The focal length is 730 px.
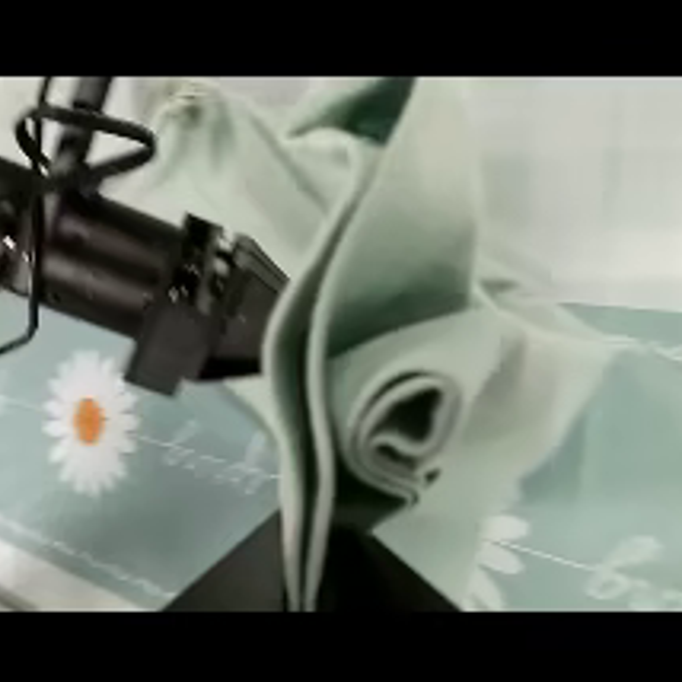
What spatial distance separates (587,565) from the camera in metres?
0.38

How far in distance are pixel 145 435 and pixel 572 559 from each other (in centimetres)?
33.3

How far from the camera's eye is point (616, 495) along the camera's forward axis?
1.231 feet

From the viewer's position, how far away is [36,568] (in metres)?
0.63

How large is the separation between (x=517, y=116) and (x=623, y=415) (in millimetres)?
174

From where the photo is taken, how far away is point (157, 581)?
21.43 inches

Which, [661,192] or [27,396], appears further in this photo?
[27,396]

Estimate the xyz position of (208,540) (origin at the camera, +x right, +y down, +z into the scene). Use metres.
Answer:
(-0.096, 0.145, 0.521)

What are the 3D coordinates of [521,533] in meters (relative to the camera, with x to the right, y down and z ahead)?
(0.098, 0.105, 0.398)

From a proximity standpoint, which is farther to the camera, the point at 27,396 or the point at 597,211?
the point at 27,396

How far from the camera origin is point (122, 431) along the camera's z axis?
581 millimetres

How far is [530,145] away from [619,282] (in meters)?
0.09

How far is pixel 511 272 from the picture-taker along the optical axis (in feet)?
1.36

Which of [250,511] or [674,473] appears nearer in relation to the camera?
[674,473]

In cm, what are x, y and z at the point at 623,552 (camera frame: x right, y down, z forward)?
(14.2, 10.7, 37.1)

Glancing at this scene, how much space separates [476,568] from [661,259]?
0.624 ft

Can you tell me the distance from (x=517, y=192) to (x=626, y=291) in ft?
0.27

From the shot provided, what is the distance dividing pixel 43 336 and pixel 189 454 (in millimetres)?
209

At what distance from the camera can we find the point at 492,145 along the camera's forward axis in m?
0.43

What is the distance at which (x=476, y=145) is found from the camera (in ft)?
1.42

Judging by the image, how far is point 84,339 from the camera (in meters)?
0.61
